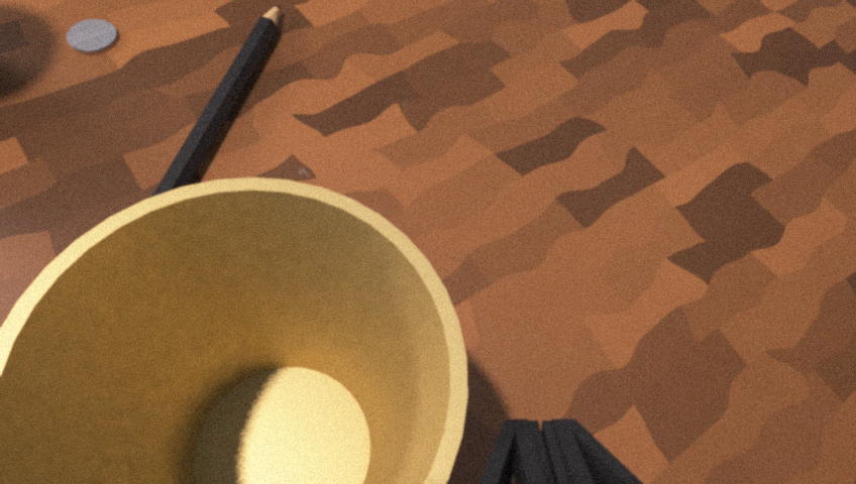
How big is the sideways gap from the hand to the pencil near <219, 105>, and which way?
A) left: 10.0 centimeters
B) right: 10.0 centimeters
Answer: A
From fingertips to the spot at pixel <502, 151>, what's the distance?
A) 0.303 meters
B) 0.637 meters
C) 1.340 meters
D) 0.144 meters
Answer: D
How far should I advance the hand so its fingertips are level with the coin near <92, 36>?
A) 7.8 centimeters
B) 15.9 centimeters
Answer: B
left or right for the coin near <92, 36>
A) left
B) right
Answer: A
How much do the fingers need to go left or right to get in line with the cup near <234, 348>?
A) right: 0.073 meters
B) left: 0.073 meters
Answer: B
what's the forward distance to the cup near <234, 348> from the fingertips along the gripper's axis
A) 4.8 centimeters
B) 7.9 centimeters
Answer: A
